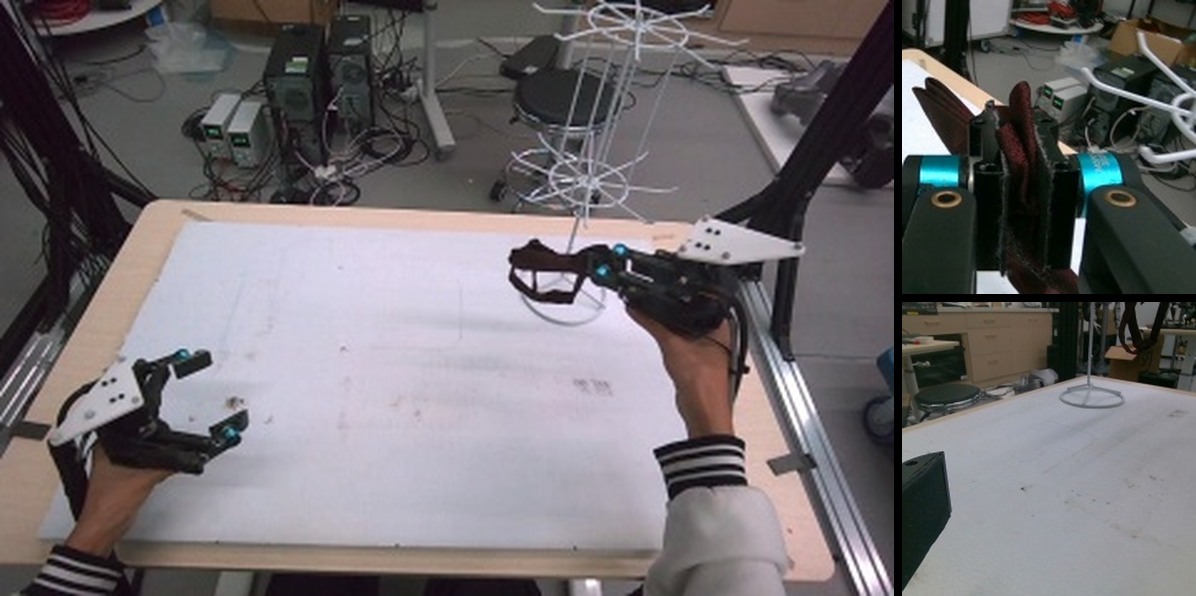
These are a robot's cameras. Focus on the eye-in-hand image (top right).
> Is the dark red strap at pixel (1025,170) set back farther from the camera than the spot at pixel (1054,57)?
no
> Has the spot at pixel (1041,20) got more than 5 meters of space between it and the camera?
no
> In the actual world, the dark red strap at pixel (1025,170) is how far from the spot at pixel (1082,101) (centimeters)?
~185.2 centimeters
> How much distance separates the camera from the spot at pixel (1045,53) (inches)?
~110.7 inches
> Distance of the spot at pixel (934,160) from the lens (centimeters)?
~8.3 centimeters
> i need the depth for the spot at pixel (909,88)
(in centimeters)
~61.2 centimeters
